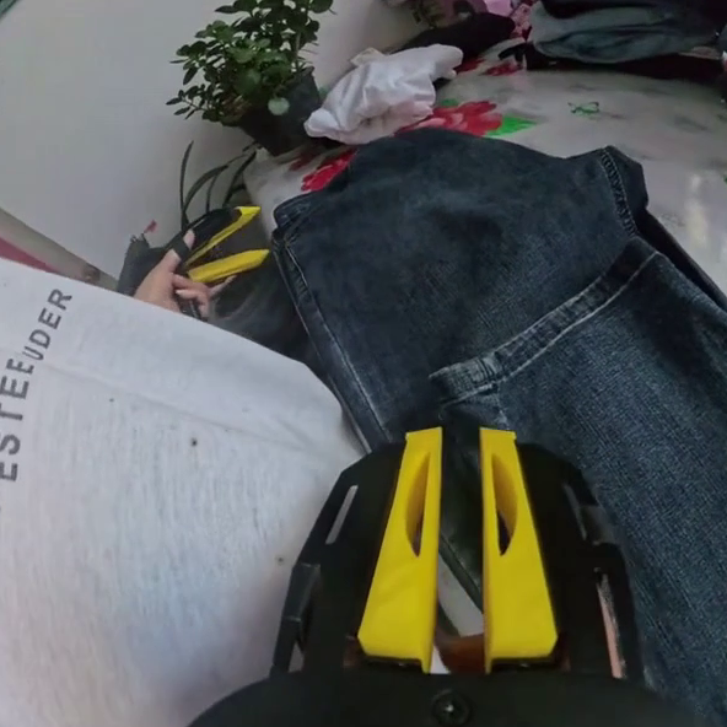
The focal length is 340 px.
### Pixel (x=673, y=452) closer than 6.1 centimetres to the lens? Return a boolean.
false

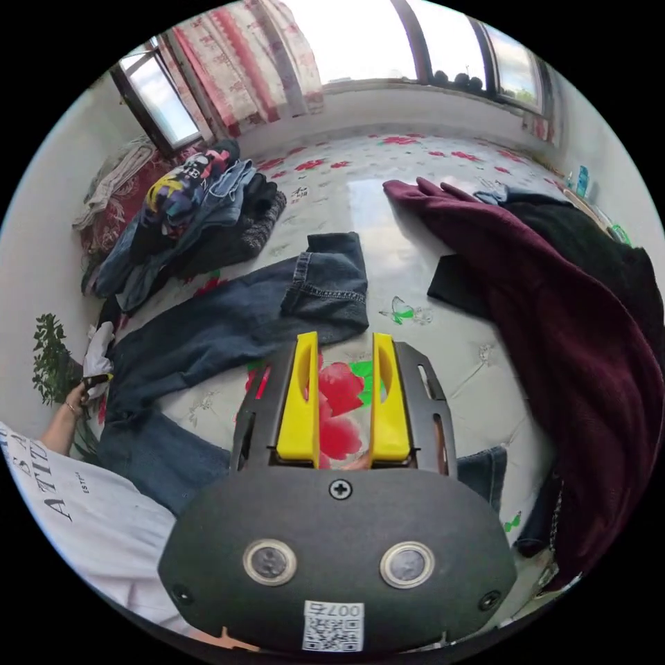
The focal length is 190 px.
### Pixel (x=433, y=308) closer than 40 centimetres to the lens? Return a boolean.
true

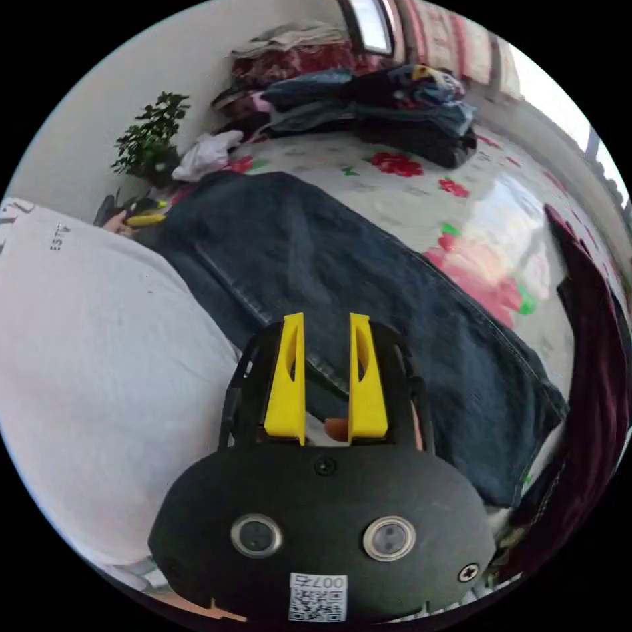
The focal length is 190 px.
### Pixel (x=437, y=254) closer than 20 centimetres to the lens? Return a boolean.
false

